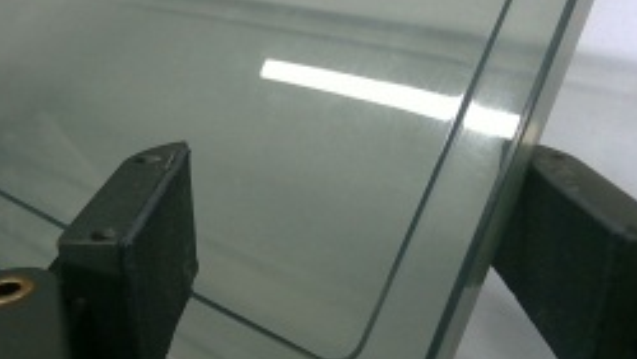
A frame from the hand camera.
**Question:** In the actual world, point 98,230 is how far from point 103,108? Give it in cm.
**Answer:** 13.5 centimeters

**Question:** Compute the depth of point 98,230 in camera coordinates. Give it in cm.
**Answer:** 7.0 centimeters

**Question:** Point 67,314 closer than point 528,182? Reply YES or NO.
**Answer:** YES

